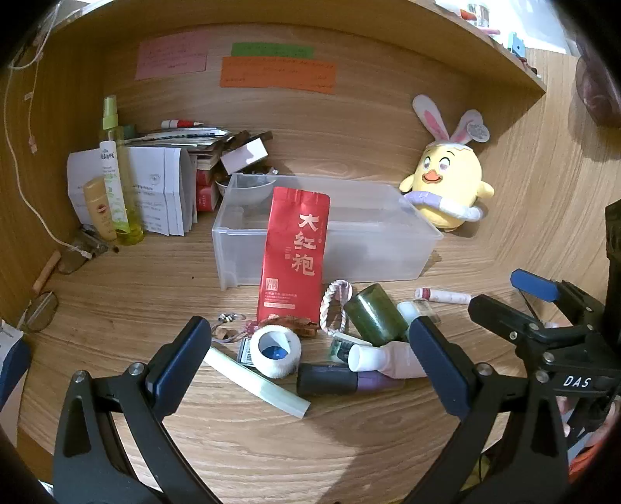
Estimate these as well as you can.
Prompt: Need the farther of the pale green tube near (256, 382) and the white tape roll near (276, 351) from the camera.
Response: white tape roll

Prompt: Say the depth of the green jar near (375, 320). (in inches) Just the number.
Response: 7.7

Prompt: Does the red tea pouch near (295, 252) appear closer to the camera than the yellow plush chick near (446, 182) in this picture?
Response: yes

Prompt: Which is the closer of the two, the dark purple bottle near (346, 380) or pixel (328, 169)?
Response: dark purple bottle near (346, 380)

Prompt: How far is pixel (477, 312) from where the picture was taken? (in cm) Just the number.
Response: 11.8

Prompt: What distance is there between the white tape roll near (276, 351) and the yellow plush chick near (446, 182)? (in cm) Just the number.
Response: 38.7

